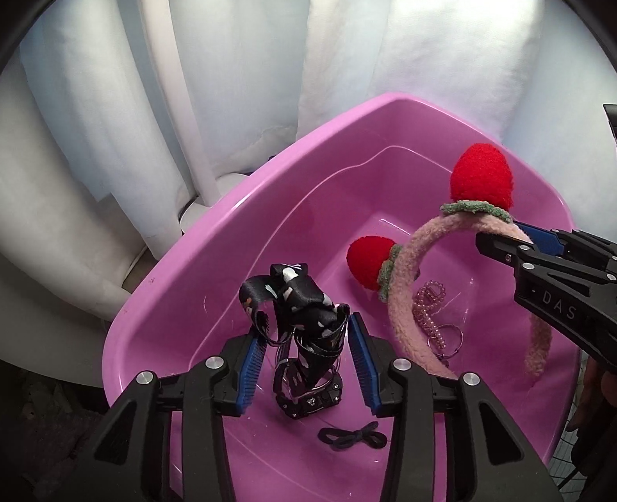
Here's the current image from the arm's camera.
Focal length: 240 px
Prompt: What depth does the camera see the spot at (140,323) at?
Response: The depth of the spot at (140,323) is 9 centimeters.

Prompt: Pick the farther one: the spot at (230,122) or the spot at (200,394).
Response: Of the spot at (230,122) and the spot at (200,394), the more remote from the camera is the spot at (230,122).

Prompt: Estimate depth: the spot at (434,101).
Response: The image puts the spot at (434,101) at a depth of 20 centimeters.

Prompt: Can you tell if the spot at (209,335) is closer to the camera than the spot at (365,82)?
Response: Yes.

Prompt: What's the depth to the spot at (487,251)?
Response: The distance between the lens and the spot at (487,251) is 13 centimeters.

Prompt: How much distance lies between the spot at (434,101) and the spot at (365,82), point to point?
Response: Going straight from the spot at (434,101) to the spot at (365,82) covers 9 centimeters.

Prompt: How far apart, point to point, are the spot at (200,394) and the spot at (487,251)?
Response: Between the spot at (200,394) and the spot at (487,251), the distance is 18 centimeters.

